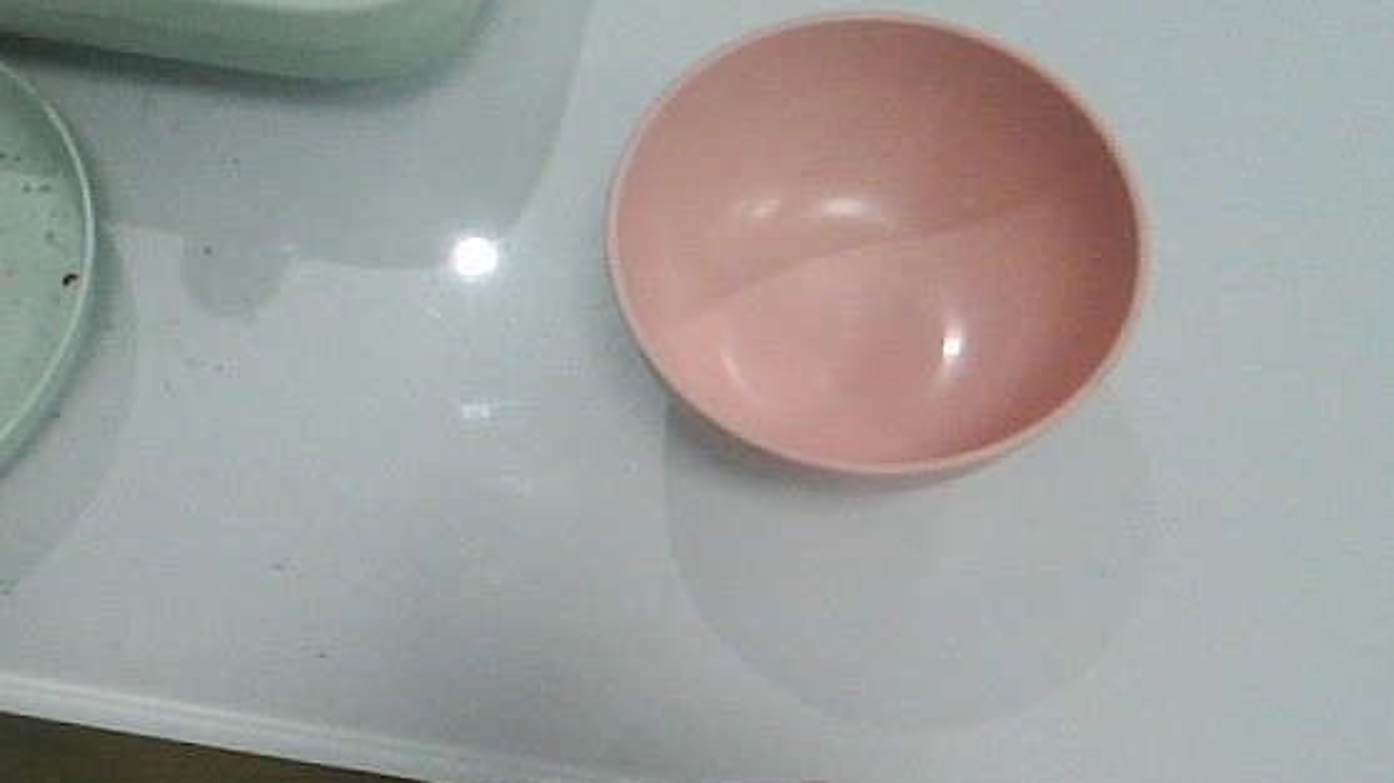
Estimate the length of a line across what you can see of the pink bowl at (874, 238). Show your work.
Actual span ≈ 13.5 cm
Edges: (609, 243), (1142, 243)
Span in pixels = 1142 - 609 = 533 px
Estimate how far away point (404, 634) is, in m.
0.337
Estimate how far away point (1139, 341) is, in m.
0.364
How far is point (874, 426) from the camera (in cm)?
34.4
